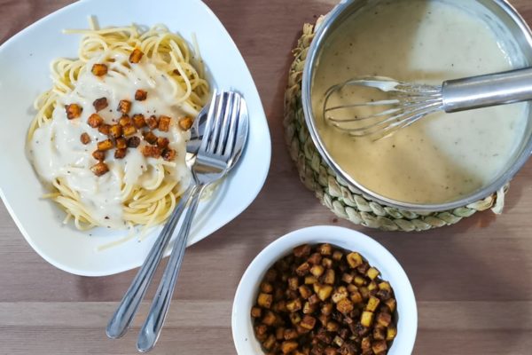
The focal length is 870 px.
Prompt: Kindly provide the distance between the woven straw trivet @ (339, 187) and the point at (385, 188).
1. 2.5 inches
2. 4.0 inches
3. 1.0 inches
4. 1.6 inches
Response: 4

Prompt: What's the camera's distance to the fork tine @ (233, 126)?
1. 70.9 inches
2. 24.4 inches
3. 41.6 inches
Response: 2

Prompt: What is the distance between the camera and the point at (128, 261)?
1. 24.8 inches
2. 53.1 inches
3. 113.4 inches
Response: 1

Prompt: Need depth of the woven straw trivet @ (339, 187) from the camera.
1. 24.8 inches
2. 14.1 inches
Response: 1

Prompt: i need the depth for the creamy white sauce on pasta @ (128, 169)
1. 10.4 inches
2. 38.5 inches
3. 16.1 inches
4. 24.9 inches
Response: 4

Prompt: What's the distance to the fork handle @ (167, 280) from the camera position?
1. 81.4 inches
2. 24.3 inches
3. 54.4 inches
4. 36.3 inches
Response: 2

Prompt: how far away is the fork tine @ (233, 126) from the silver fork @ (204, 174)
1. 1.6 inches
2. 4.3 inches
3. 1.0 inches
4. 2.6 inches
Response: 1

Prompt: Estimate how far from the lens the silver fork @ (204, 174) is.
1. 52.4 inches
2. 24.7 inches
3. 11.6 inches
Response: 2

